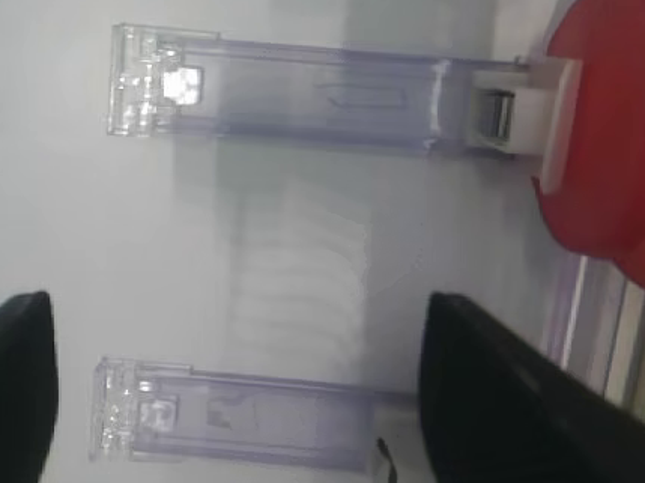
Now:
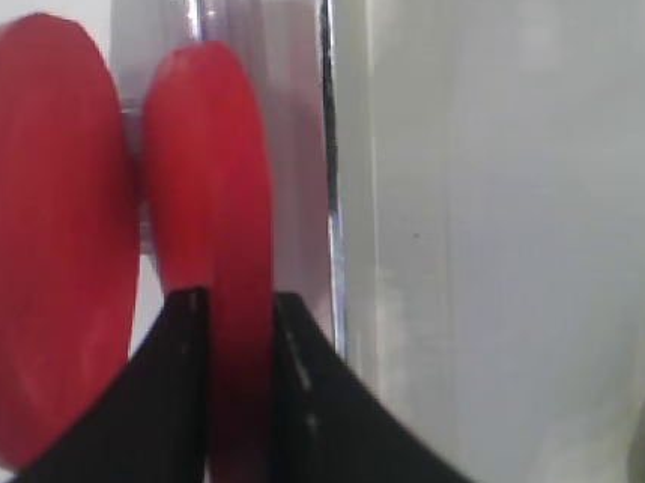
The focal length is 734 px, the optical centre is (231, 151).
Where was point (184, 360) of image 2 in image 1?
on the gripper
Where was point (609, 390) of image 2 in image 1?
out of view
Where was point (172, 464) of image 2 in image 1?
on the gripper
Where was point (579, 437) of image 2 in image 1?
out of view
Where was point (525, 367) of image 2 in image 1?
out of view
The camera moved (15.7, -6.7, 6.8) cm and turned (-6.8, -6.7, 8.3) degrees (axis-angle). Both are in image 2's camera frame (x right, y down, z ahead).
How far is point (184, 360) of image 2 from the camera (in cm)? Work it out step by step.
In image 1: it moves with the camera, so can't triangulate
Estimated depth: about 9.3 cm
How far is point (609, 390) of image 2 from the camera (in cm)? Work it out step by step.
In image 1: out of view, so can't triangulate
Estimated depth: about 18.1 cm
